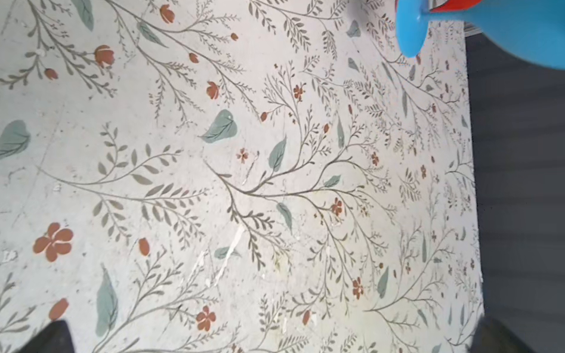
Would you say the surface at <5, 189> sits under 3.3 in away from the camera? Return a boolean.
False

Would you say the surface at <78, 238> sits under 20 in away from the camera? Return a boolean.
True

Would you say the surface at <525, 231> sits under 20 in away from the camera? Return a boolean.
False

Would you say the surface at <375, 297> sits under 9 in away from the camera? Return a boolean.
False

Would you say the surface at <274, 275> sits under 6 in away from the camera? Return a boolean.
False

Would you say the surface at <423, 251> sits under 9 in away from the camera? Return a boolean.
False

